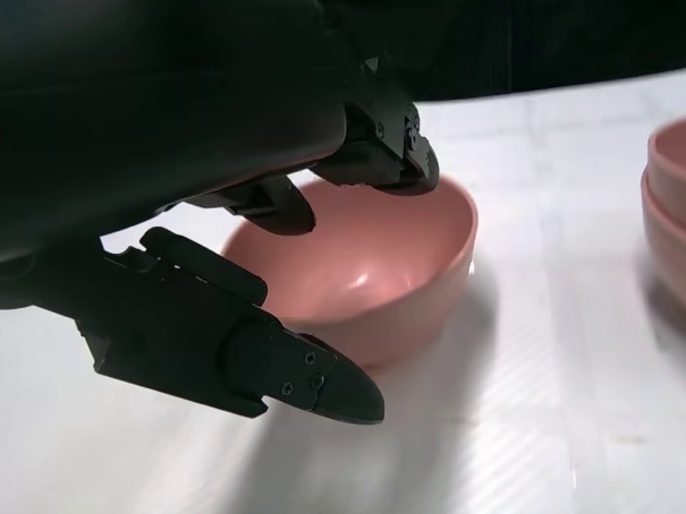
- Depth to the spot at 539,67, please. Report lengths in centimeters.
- 70.1 centimeters
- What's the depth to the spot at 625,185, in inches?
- 11.4 inches
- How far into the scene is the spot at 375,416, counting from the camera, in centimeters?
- 12.4 centimeters
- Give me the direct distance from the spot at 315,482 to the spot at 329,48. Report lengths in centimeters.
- 15.7 centimeters
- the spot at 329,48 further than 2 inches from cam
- yes
